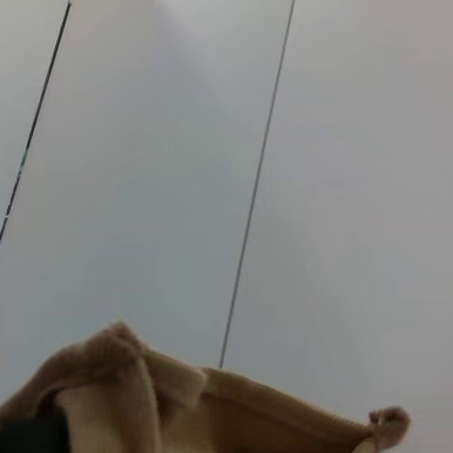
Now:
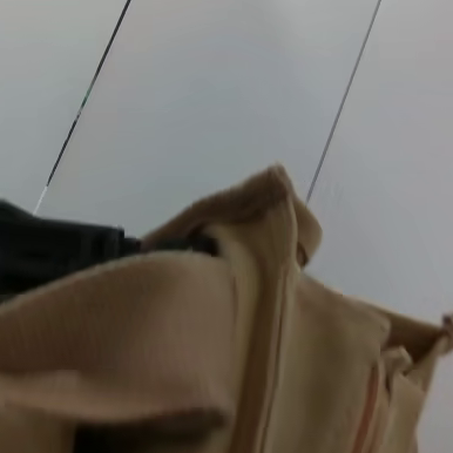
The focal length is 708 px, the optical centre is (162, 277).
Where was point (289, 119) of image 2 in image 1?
[215, 164]
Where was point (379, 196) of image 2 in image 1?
[309, 229]
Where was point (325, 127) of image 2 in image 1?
[250, 168]
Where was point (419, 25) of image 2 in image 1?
[323, 60]
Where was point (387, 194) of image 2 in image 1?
[316, 225]
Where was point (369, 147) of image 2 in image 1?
[293, 182]
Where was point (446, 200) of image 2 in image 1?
[371, 224]
